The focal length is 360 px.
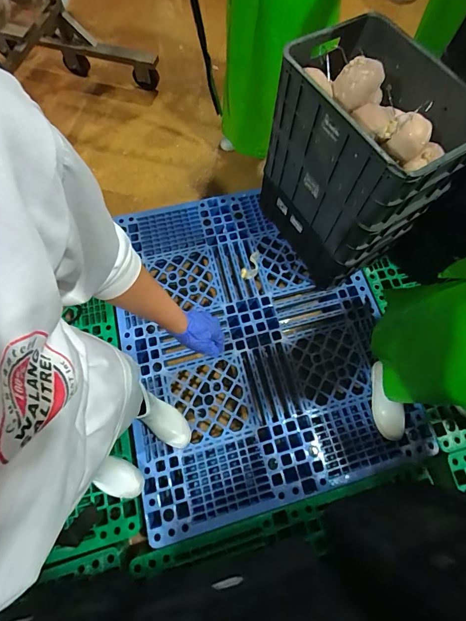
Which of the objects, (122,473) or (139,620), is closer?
(139,620)

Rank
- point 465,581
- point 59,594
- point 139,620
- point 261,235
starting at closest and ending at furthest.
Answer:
1. point 465,581
2. point 139,620
3. point 59,594
4. point 261,235

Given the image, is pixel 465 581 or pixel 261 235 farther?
pixel 261 235

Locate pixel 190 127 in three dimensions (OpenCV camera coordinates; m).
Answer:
(-0.226, -0.989, 1.822)

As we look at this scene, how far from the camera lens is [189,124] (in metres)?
1.82

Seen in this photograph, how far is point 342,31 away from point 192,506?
150.6 cm

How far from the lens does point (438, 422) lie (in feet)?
4.30

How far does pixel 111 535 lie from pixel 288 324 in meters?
0.88

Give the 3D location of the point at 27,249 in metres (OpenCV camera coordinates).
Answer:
(-0.108, -0.034, 0.190)

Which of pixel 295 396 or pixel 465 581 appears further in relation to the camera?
pixel 295 396

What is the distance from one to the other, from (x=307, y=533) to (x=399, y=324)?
2.294 ft

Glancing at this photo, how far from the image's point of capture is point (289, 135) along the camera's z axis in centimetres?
104.5

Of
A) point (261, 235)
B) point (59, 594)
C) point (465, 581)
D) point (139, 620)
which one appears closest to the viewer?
point (465, 581)

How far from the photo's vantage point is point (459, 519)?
33.34 inches

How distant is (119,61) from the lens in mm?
1749

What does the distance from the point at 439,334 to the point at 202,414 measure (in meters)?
0.79

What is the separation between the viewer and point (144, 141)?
5.799 ft

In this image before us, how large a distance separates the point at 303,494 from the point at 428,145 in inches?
44.43

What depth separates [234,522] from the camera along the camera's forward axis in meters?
1.22

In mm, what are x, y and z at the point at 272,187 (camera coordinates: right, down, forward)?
(152, -477, 1332)

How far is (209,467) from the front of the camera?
4.191ft

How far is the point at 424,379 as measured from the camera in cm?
96.1

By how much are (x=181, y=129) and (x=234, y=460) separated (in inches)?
63.12
